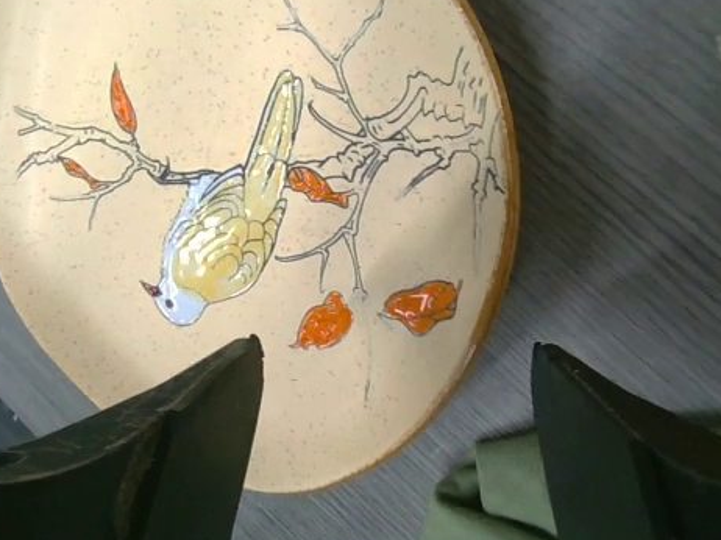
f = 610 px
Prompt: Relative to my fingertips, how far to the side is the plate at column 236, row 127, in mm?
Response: Left: 49 millimeters.

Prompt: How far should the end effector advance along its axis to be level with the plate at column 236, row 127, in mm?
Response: Approximately 74 millimeters.

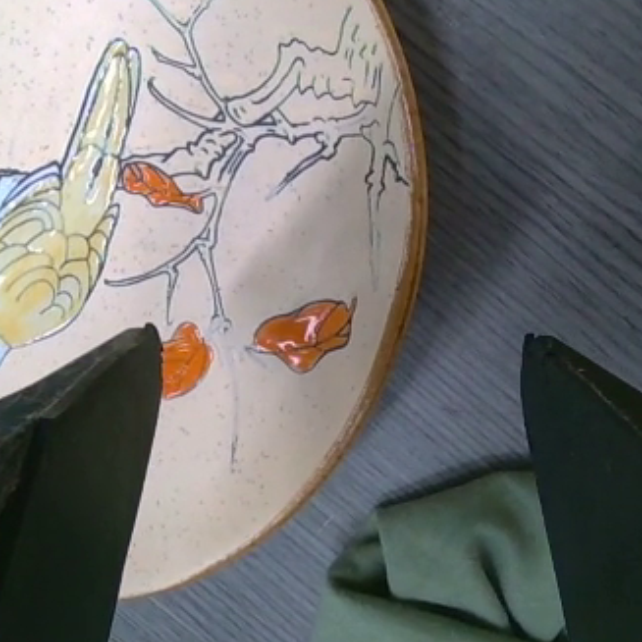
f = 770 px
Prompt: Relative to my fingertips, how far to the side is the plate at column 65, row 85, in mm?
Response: Left: 63 millimeters.

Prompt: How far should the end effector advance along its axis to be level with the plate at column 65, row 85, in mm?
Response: Approximately 62 millimeters.

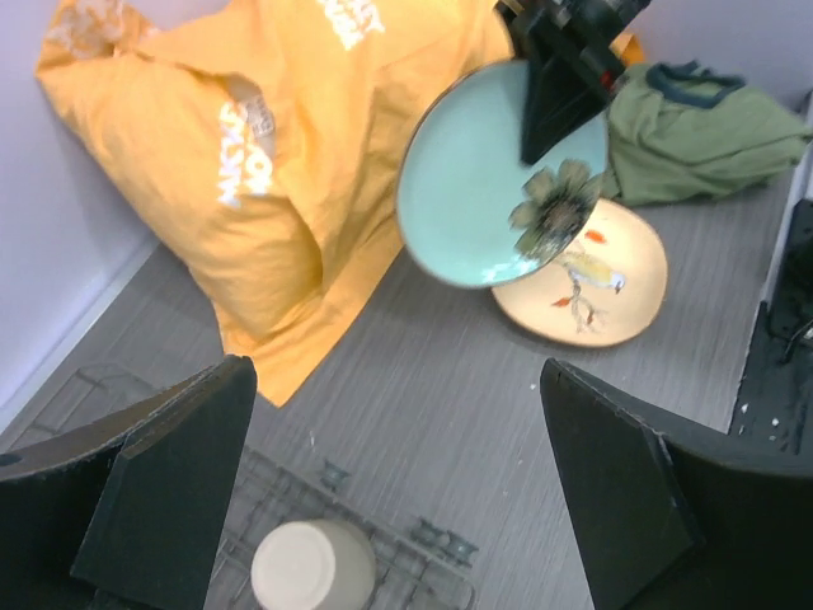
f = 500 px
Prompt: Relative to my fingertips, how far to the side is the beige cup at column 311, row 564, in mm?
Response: Left: 63 millimeters.

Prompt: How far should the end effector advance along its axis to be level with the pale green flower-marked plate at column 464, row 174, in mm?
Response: Approximately 276 millimeters.

